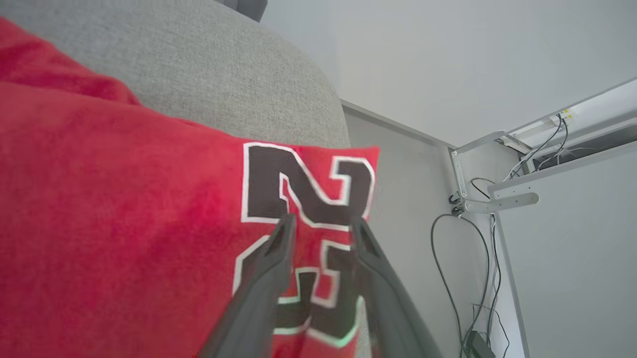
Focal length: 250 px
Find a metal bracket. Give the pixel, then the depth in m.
x=497, y=201, 0.86 m
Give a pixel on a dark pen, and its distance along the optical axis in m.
I can't spot any dark pen.
